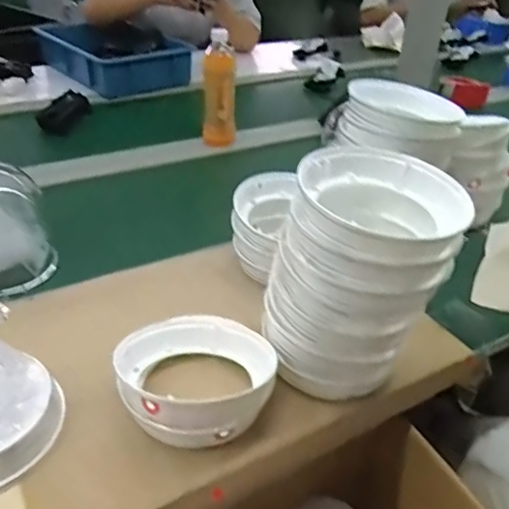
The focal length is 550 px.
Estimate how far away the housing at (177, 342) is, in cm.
56.0
